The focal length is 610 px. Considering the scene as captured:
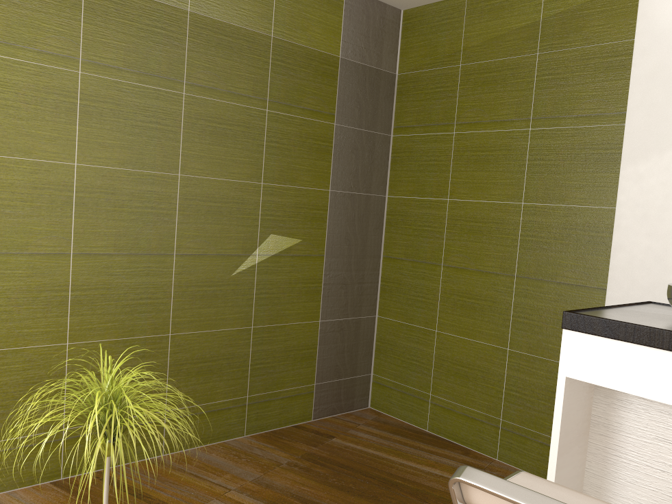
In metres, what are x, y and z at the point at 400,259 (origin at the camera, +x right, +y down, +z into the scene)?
(0.43, 0.05, 4.11)

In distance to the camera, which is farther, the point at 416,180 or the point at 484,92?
the point at 416,180

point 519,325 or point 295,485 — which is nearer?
point 295,485

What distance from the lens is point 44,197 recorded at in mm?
2709

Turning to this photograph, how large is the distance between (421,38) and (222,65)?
145 cm

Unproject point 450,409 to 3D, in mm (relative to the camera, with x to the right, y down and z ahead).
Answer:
(713, 984, 3787)

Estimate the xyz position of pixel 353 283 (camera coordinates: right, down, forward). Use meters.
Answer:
(0.11, 0.21, 4.07)

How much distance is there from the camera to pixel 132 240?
3.01m

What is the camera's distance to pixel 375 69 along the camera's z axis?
399 cm

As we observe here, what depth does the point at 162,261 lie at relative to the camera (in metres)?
3.12

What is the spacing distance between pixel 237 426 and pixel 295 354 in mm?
558

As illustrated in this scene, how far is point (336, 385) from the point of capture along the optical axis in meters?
4.06

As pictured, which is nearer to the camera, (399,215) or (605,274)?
(605,274)

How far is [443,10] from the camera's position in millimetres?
3855

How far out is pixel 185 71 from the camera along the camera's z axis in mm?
3101

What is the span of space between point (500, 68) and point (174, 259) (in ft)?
7.05

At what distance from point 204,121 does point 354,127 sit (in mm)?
1095

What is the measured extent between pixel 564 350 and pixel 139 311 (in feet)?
6.85

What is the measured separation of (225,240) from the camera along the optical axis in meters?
3.36

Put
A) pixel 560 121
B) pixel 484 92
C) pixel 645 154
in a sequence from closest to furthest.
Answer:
1. pixel 645 154
2. pixel 560 121
3. pixel 484 92

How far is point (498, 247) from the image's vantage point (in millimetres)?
3544

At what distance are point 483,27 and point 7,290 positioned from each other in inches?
116

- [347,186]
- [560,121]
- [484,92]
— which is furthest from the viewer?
[347,186]
